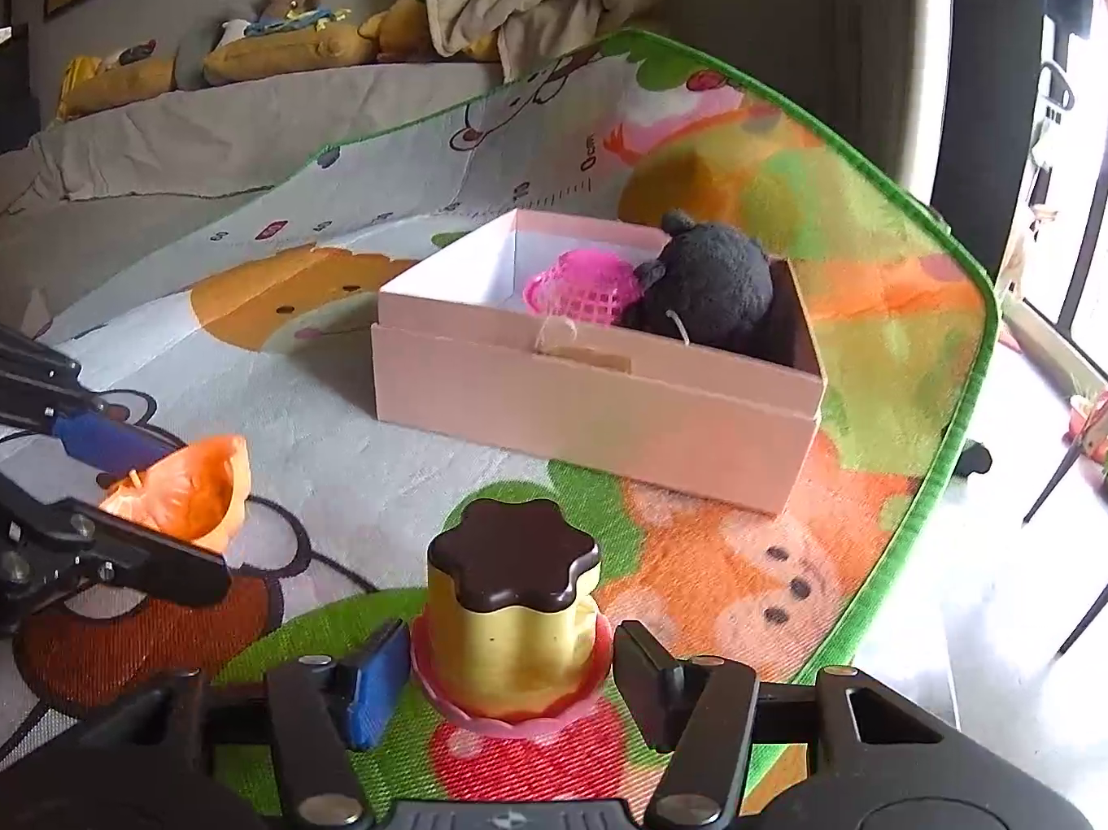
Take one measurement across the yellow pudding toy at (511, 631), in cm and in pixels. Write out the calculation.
Real size ≈ 5.0 cm
Opposite edges: (511, 502), (511, 735)
Size in pixels = 735 − 502 = 233 px
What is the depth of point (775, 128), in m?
0.415
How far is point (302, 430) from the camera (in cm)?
28.8
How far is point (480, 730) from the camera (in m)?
0.122
